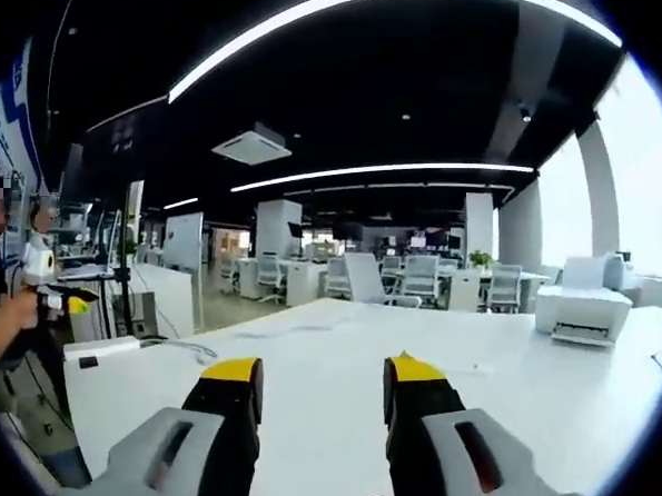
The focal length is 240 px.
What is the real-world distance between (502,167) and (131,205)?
5847mm

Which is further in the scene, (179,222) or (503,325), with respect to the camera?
(179,222)

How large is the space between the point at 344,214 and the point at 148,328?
438.0 cm

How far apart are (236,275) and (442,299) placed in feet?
12.592

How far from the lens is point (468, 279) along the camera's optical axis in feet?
8.669

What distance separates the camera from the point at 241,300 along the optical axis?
13.256ft

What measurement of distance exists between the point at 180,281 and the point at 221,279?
3.200 metres

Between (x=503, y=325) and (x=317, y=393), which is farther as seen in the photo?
(x=503, y=325)

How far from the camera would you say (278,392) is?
1.162ft

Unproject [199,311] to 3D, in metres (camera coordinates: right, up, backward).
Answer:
(-1.376, -0.669, -2.125)

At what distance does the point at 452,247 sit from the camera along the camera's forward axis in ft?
16.267

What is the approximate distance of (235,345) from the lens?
53.6cm

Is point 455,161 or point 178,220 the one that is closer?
point 178,220

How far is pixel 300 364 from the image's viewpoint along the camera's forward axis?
47.6 centimetres

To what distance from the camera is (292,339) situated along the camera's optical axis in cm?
62.6

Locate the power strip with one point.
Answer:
(118, 347)

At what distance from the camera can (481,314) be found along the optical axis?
0.870m

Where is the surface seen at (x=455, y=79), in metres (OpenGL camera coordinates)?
(1.316, 1.765, -1.716)
